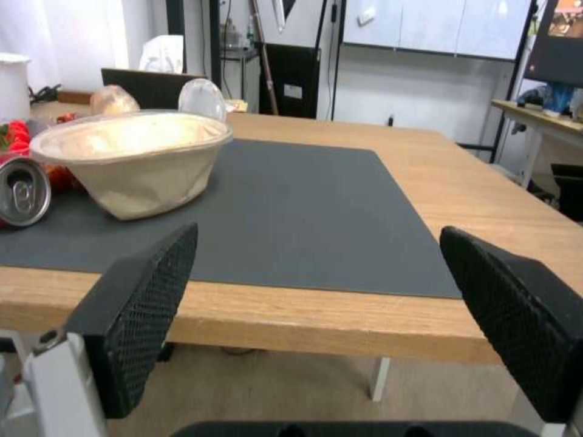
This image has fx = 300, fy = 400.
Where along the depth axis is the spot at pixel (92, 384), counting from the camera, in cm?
Its depth is about 6.3 cm.

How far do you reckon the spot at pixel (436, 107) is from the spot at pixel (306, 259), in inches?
It comes to 121.9 in.

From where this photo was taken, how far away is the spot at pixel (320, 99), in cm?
Its depth is about 282.6 cm.

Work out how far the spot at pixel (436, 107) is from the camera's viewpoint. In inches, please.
Close to 113.9 in.

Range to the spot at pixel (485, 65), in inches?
Looks like 108.5 in.

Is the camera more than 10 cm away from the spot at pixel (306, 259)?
yes

